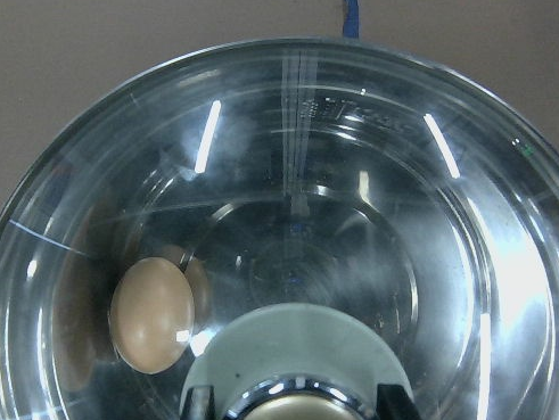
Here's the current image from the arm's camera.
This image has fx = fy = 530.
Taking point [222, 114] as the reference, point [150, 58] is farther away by 9.0 cm.
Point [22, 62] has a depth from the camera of 32.6 cm.
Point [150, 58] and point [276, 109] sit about 12.2 cm from each other.
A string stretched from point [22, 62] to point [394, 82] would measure 24.1 cm.
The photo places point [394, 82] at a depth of 20.8 cm.
